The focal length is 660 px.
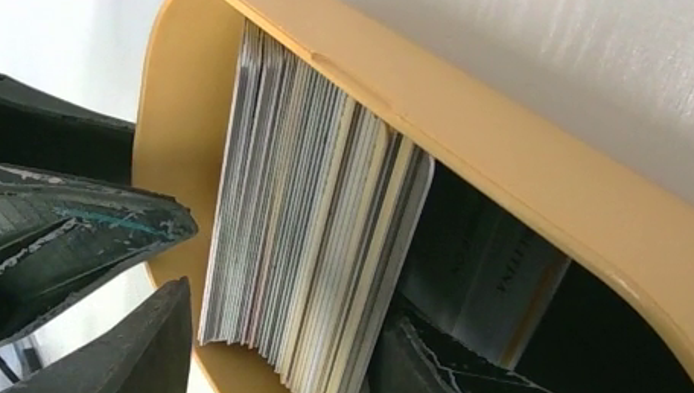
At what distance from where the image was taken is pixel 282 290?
0.166 metres

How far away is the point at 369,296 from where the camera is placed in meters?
0.135

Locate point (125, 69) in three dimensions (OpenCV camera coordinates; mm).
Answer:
(-114, -65, 329)

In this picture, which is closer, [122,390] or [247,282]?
[122,390]

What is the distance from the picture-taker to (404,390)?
96 mm

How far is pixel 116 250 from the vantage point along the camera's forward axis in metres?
0.201

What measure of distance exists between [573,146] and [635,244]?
3.3 cm

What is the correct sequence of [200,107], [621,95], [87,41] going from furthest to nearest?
[87,41] → [200,107] → [621,95]

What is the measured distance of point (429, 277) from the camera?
155 mm

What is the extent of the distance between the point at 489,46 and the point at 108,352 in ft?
0.340

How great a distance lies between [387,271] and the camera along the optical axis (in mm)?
133

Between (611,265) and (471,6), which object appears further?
(471,6)

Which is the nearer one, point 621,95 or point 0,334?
point 621,95

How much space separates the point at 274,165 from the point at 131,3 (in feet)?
0.641

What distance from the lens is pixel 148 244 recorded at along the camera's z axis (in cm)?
20.1

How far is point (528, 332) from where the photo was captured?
138 millimetres

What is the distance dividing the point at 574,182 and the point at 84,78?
0.347 m

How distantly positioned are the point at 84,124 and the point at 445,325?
0.141 m

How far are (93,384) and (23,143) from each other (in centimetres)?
16.4

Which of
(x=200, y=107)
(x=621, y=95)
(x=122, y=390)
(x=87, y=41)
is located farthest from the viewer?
(x=87, y=41)

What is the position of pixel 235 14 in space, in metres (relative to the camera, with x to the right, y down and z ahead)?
(-0.032, -0.051, 0.184)

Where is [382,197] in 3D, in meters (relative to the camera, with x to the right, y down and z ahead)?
(0.007, 0.000, 0.132)

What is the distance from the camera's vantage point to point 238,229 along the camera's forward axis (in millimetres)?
178
